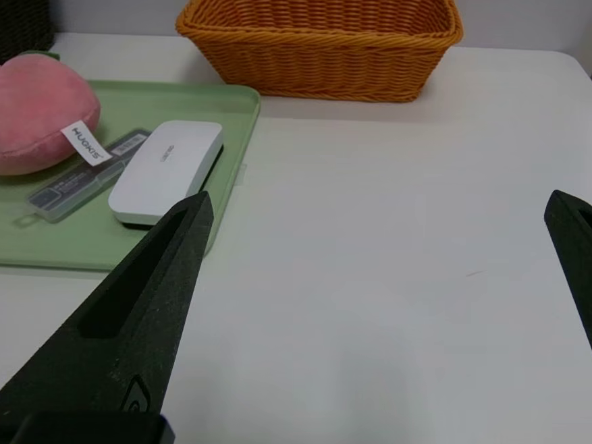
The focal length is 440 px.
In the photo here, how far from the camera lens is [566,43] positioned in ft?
1.82

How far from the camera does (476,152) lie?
0.41 metres

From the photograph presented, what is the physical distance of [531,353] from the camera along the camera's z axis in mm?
265

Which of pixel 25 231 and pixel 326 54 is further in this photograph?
pixel 326 54

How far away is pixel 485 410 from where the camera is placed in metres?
0.24

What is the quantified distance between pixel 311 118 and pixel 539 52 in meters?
0.35

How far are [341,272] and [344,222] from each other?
5.2 centimetres

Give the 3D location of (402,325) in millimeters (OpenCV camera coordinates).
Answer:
(72, 69, 287)

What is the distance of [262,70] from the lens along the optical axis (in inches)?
18.70

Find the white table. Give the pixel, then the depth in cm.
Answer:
(376, 283), 31.2 cm

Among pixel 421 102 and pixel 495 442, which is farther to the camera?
pixel 421 102

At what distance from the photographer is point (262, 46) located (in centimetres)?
43.8

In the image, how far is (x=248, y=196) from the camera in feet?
1.26

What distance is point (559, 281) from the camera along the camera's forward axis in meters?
0.30

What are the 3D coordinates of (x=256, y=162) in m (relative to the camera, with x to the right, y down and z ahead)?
(-0.036, -0.056, 0.419)

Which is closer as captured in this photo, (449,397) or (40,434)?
(40,434)

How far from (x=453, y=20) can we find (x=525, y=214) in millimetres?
216

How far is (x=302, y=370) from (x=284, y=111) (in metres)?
0.30
